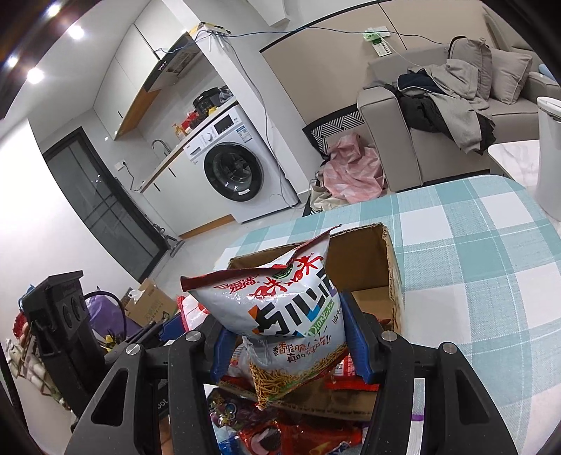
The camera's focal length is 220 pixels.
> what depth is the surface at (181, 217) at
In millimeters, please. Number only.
2280
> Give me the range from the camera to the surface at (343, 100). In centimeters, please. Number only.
155
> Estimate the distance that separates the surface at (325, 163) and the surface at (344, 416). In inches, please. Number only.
73
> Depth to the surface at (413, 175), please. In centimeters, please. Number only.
104
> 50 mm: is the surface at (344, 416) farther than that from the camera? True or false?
true
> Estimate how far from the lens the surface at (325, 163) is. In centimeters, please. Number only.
176
